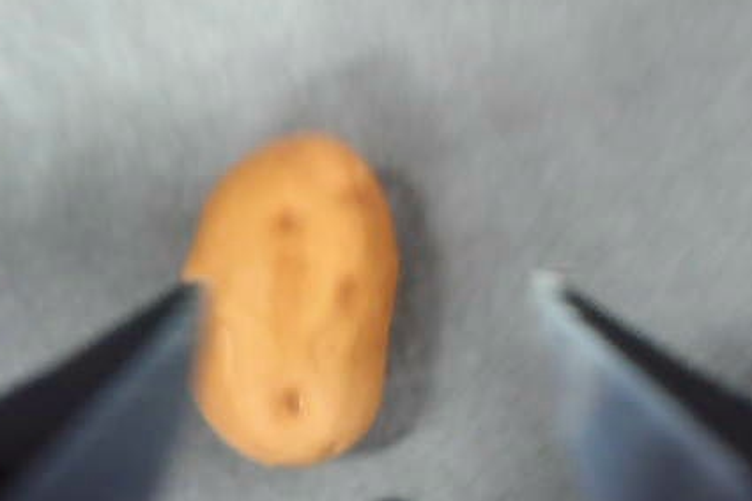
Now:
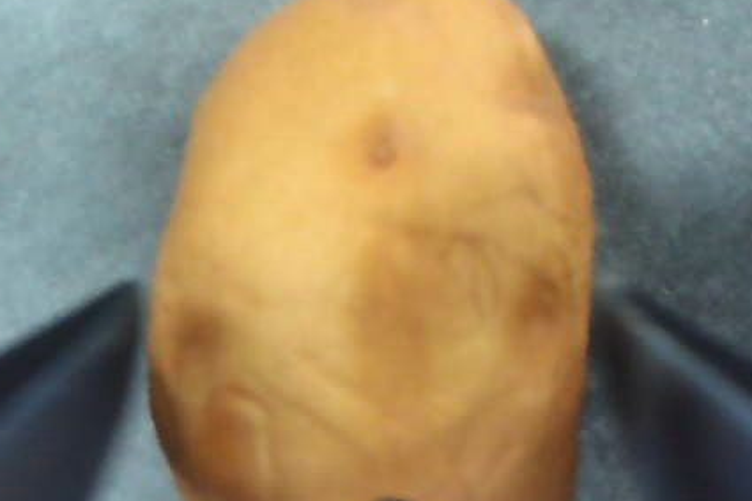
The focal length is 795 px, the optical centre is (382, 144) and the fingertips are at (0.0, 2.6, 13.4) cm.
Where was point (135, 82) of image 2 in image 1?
[167, 191]
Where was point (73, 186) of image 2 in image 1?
[130, 248]
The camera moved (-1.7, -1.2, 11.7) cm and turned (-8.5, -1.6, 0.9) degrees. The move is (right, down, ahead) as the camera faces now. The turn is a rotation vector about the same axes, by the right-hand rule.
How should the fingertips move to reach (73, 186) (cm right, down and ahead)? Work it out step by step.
Match in image 1: (130, 248)
Lens distortion: small
Corrected for the turn = (130, 248) rotated by (8.5, 1.6, -0.9) degrees = (157, 133)
Shift in x = 157 - 73 = 84 px
Pixels from centre = 157 - 382 = -225 px
Depth = (focal length * move right - pixels from centre * move ahead) / shift = (795 * (-1.7) - (-225) * 11.7) / 84 = (-1351.5 - (-2632.5)) / 84 = 1281 / 84 = 15.2 cm
Right of the camera = (x - centre x) * depth / focal length = (73 - 382) * 15.2 / 795 = -5.9 cm
Down from the camera = (y - centre y) * depth / focal length = (186 - 144) * 15.2 / 795 = 0.8 cm
Offset = (right, down, depth) - fingertips = (-5.9, 0.8, 15.2) - (0.0, 2.6, 13.4) = (-5.9, -1.8, 1.8) cm
Between the fingers? no
